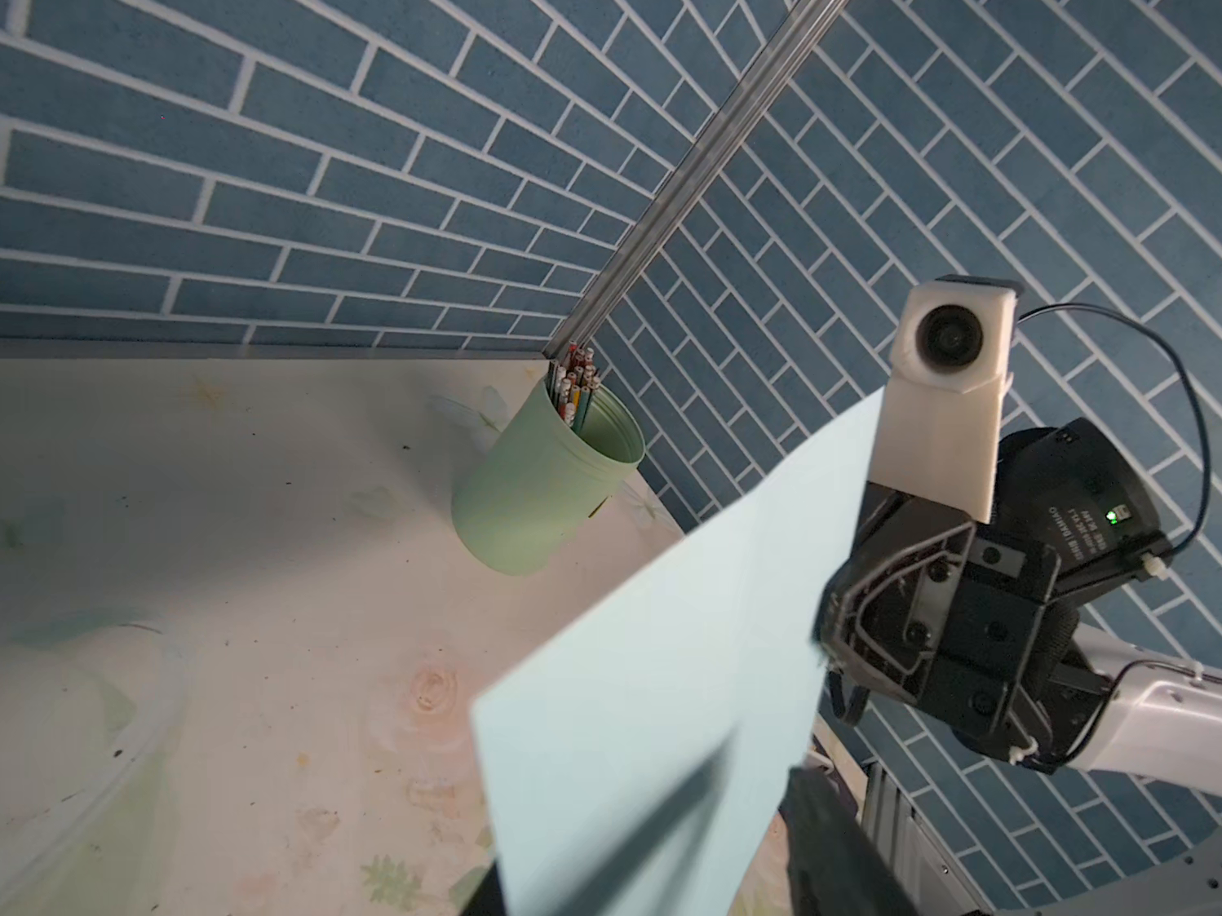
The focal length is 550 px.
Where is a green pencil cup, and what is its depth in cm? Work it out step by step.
Pixel: (548, 475)
Opposite edges: (471, 551), (615, 395)
Size in pixels = √((615 - 471)² + (551 - 395)²) = 212 px
True size ≈ 18.2 cm
Depth = focal length × true size / size in pixels = 550 × 18.2 / 212 = 47.2 cm
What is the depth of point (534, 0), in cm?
41.6
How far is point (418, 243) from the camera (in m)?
0.518
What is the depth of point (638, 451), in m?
0.485
